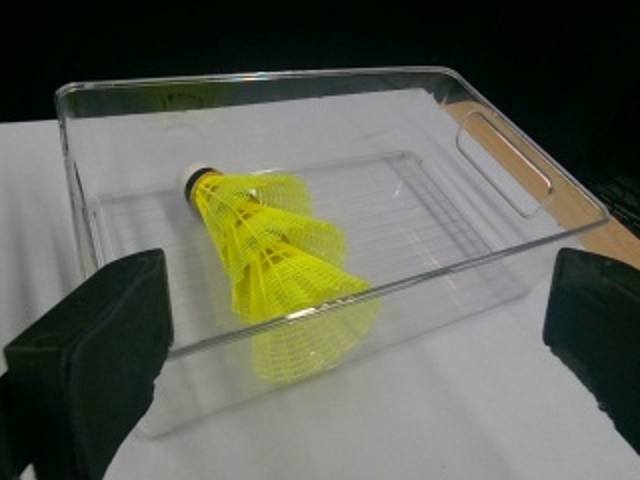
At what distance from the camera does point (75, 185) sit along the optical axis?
0.18 meters

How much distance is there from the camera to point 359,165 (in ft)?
1.13

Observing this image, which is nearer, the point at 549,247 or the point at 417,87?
the point at 549,247

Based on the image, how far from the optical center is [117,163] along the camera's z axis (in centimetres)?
28.4

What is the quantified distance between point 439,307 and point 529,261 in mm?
53

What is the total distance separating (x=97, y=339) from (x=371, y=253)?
0.23 m

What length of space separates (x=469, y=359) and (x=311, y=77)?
0.19 meters

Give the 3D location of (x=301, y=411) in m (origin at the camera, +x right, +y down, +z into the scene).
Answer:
(-0.009, 0.083, 0.210)

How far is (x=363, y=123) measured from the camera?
0.38 m

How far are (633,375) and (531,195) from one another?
1.084 feet

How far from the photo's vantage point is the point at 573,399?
0.25 meters

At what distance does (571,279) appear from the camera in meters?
0.08

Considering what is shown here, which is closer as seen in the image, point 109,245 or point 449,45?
point 109,245

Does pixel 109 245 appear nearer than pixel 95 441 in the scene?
No

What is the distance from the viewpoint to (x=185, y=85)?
23.4 cm

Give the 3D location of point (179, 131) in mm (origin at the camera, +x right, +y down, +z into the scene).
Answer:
(-94, -73, 289)

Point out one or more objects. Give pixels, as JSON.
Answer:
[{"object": "clear plastic rectangular tray", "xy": [517, 167]}]

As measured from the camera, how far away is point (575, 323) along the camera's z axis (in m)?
0.08
